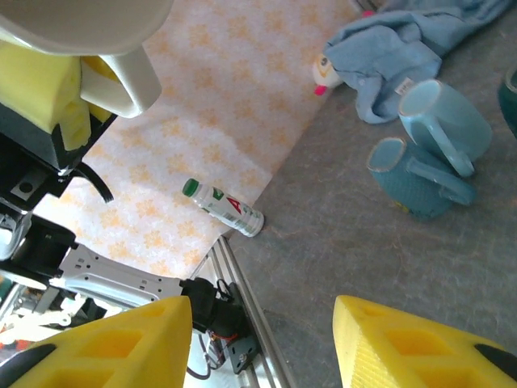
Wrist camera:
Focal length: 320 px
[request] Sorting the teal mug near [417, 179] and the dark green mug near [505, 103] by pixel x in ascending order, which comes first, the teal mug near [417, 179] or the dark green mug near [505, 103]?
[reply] The teal mug.
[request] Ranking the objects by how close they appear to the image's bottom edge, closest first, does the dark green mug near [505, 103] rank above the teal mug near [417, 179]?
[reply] No.
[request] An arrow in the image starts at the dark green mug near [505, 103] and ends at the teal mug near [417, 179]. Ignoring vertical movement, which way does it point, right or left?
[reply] Left.
